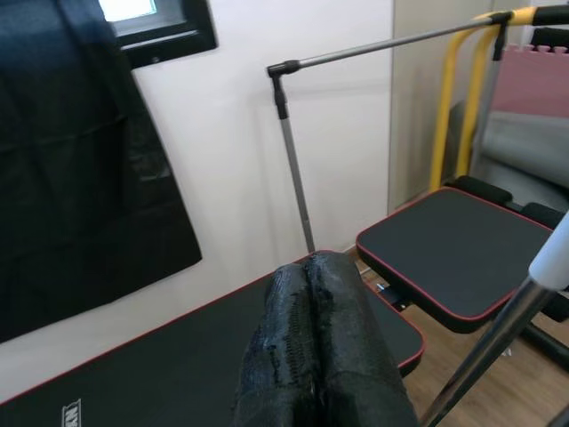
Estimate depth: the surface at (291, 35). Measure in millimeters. 799 millimeters
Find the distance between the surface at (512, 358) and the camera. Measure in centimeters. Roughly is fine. 91 centimeters
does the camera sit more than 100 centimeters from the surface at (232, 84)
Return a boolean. False
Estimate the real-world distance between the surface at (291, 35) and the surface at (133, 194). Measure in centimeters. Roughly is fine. 48 centimeters
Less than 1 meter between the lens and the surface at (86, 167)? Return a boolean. True
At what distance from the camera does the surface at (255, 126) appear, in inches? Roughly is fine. 33 inches
